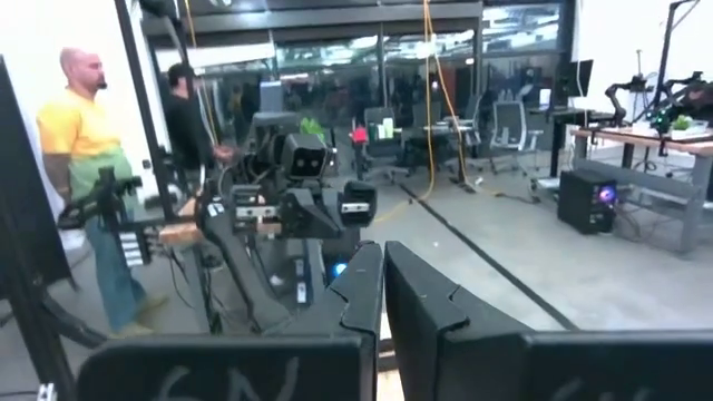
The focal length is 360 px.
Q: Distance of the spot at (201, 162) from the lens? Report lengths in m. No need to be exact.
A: About 2.66 m from the camera.
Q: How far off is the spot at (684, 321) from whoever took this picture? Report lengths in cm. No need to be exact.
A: Around 205 cm.
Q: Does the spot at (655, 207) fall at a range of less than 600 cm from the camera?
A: yes
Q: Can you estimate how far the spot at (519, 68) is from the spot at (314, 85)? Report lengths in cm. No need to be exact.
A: Just about 278 cm.
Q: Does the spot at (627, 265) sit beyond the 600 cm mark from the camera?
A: no
